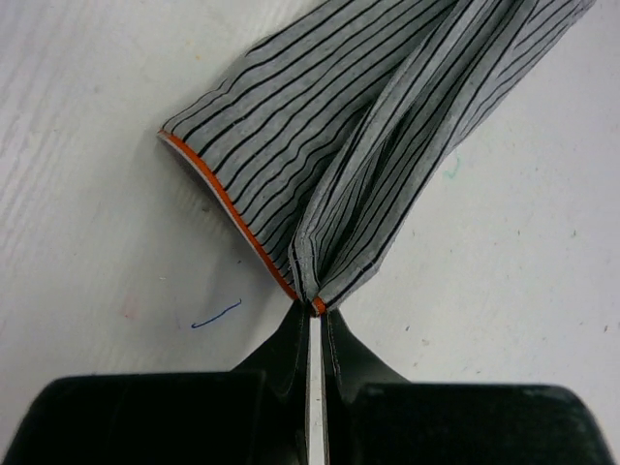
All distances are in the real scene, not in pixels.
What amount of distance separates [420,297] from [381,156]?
9.3cm

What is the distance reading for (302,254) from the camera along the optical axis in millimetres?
149

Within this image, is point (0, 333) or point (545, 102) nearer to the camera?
point (0, 333)

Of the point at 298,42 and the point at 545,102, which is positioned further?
the point at 545,102

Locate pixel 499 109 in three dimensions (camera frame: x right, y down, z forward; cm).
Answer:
(10.8, -7.6, 22.4)

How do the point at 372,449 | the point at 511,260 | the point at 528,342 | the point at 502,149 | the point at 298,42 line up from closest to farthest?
the point at 372,449 < the point at 298,42 < the point at 502,149 < the point at 511,260 < the point at 528,342

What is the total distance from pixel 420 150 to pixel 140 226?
0.123 meters

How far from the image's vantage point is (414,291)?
220 millimetres

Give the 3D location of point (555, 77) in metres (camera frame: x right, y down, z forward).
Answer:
(0.153, -0.104, 0.243)

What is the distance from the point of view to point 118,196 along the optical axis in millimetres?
140

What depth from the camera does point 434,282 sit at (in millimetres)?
226

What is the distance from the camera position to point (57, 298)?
13.8 centimetres

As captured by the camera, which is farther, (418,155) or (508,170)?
(508,170)

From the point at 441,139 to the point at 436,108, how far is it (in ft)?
0.053

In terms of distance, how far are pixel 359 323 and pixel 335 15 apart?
0.149m

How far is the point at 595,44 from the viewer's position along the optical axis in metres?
0.255

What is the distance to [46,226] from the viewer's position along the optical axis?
132mm

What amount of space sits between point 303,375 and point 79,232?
10.4 centimetres

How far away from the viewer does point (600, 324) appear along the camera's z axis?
0.339m

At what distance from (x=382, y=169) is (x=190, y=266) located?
0.095m

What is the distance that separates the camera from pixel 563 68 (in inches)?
9.61

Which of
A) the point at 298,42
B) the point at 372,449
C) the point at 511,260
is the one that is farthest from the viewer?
the point at 511,260

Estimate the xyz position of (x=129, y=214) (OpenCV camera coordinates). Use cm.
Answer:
(-7.1, -0.9, 14.3)
